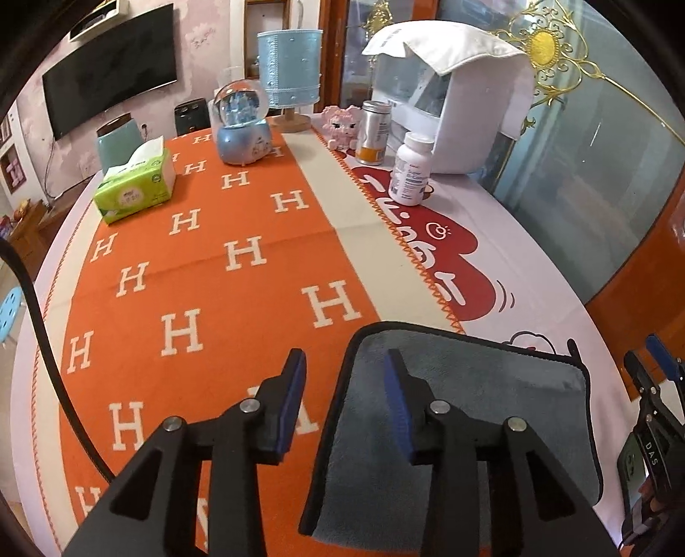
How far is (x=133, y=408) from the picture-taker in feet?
0.530

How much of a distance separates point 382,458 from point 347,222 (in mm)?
262

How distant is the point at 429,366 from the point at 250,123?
1.430 ft

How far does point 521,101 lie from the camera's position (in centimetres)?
28.6

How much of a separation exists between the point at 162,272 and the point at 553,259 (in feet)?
2.111

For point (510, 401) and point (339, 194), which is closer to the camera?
point (510, 401)

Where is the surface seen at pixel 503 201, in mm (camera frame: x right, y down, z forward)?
(418, -227, 557)

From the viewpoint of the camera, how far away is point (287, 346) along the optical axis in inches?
8.60

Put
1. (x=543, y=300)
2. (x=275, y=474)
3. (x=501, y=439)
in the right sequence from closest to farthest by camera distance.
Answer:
(x=501, y=439)
(x=275, y=474)
(x=543, y=300)

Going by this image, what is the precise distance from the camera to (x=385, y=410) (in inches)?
7.09

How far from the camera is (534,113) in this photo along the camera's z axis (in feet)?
1.189

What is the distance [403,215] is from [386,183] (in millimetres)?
84

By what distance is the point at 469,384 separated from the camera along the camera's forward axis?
19.7 cm

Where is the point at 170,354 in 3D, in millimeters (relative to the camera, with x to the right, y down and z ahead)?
(-156, 59, 199)

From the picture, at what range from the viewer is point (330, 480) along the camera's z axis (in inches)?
5.90

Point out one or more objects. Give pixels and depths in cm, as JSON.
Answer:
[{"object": "orange H-pattern runner", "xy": [193, 274], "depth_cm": 25.5}, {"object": "white pill bottle", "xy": [412, 168], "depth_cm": 31.0}]

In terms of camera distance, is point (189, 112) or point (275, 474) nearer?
point (275, 474)

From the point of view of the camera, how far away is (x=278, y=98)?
0.424 m
